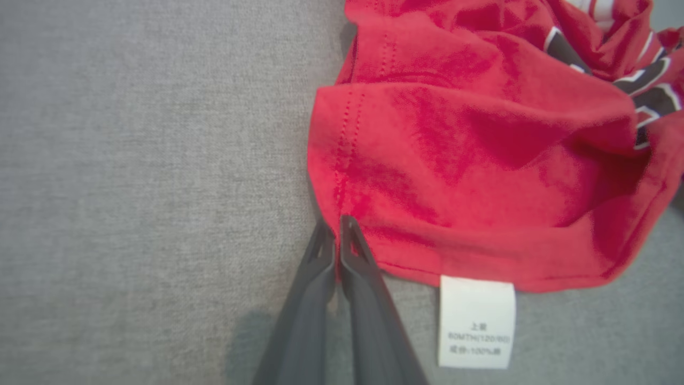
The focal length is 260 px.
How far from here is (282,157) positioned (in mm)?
108

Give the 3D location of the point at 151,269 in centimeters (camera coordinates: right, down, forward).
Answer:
(-6.2, 2.1, 8.3)

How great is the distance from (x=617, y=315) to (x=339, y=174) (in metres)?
0.155

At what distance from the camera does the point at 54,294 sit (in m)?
0.075

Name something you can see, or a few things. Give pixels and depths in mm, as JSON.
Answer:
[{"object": "white care label", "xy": [475, 321], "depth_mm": 99}, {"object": "red hem", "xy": [347, 208], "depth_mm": 104}]

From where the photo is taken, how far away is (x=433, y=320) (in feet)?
0.325

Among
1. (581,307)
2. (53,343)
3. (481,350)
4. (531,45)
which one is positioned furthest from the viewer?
(531,45)

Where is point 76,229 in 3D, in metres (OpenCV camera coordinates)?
(-0.087, 0.008, 0.082)

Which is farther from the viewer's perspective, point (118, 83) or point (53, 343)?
point (118, 83)

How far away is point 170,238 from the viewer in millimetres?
88

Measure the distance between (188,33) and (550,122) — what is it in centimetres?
17.1

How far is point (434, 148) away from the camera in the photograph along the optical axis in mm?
112

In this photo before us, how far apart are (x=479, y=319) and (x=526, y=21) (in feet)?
0.546

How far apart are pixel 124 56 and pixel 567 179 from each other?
22.1cm

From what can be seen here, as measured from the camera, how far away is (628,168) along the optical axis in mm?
129

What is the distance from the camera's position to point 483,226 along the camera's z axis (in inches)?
4.54

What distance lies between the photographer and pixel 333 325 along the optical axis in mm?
90

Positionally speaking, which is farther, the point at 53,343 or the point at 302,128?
the point at 302,128
